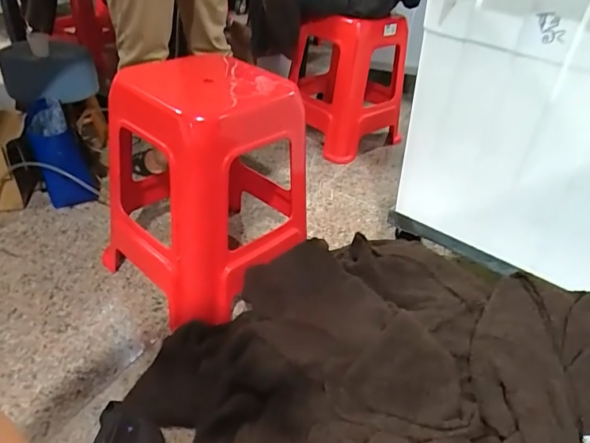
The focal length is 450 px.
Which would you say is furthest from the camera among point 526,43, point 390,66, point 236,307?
point 390,66

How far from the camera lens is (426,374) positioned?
0.762 metres

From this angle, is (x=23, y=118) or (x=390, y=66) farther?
(x=390, y=66)

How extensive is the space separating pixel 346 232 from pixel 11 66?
49.59 inches

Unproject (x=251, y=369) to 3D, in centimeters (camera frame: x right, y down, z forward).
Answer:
(-8.1, 27.3, 83.7)

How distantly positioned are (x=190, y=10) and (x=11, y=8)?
1.213m

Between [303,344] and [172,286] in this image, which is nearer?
[303,344]

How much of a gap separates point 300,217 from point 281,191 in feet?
0.401

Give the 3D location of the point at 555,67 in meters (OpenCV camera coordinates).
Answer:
(0.471, -0.278, 0.817)

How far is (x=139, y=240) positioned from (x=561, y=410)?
876mm

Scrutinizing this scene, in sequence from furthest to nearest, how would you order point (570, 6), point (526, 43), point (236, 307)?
point (236, 307) → point (526, 43) → point (570, 6)

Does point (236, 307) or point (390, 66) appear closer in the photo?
point (236, 307)

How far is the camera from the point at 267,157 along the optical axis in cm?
177.7

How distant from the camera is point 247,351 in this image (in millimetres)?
858

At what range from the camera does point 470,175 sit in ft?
3.384

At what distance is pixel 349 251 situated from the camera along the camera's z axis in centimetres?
110.8

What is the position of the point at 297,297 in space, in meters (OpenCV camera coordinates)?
(0.005, 0.150, 0.889)

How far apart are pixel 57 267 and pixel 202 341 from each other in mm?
521

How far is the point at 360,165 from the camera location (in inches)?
71.32

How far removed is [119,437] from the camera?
0.796 m

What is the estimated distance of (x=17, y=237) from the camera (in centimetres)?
126.4

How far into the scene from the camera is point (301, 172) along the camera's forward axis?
1137 mm

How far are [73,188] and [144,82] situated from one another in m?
0.445
